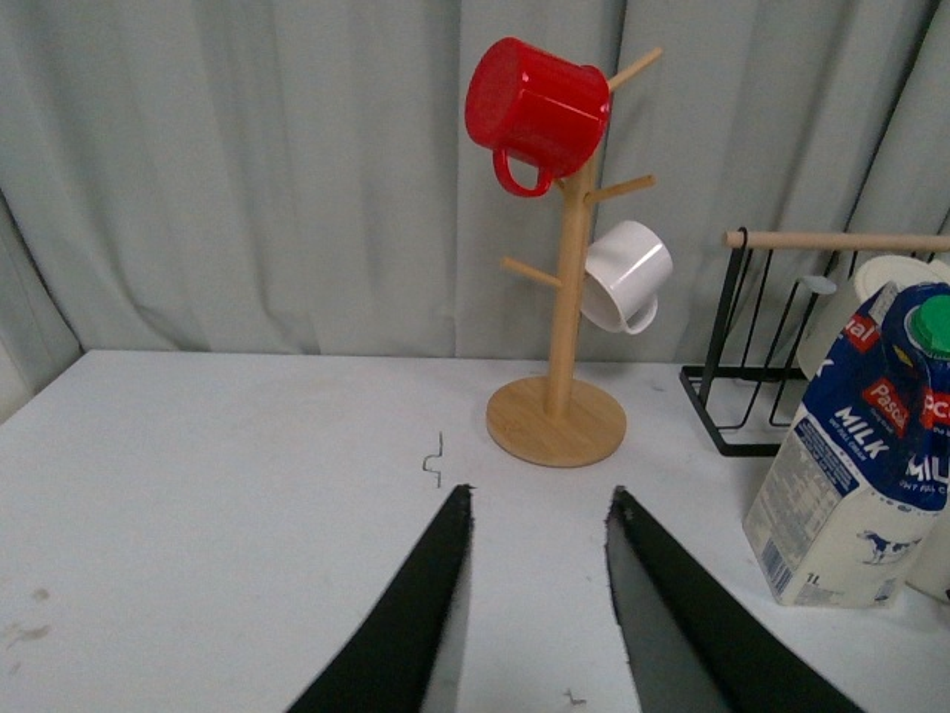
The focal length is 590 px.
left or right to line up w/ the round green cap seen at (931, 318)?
Right
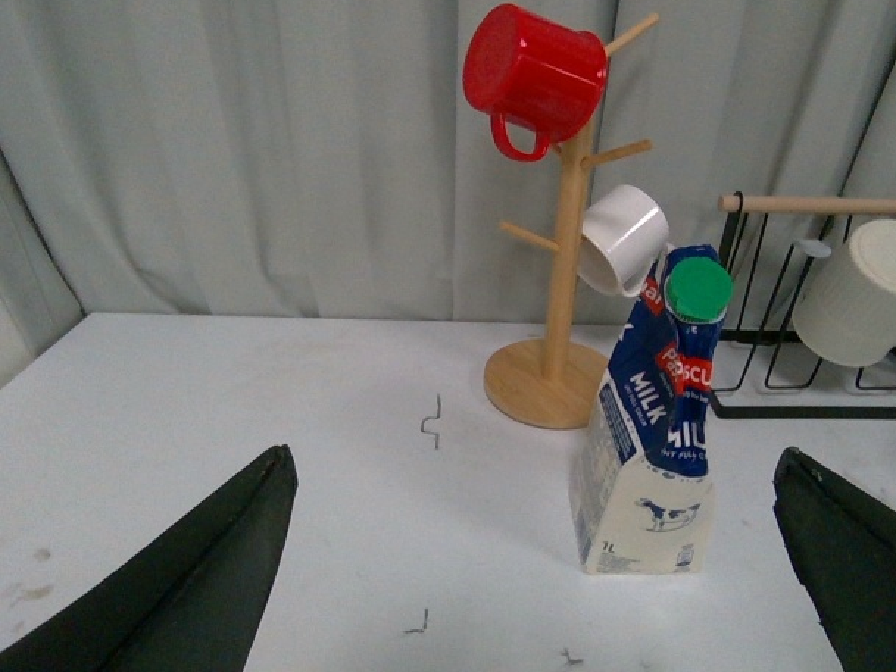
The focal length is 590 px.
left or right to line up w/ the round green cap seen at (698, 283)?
Right
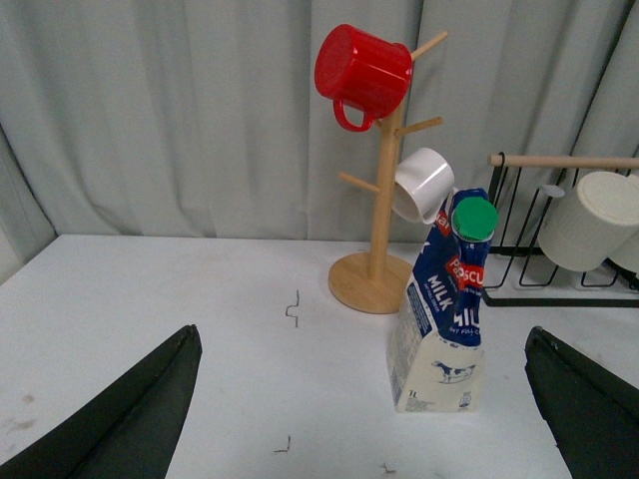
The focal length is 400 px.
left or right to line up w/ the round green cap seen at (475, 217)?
Right
